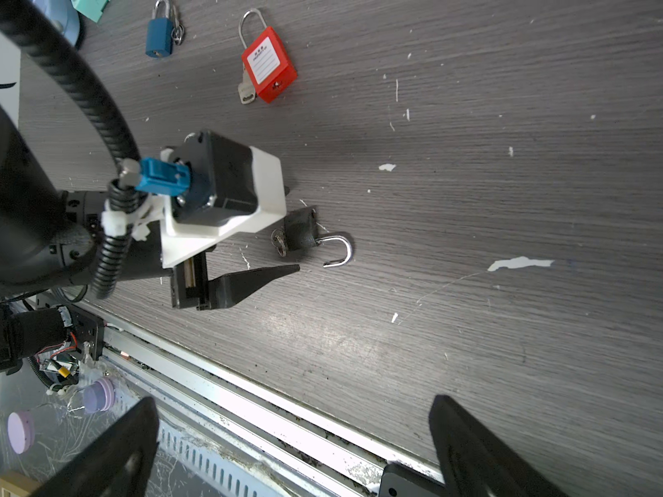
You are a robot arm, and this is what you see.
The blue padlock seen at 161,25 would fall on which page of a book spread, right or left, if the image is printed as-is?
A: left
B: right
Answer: A
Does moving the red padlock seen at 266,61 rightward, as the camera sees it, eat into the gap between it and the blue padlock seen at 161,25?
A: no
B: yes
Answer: A
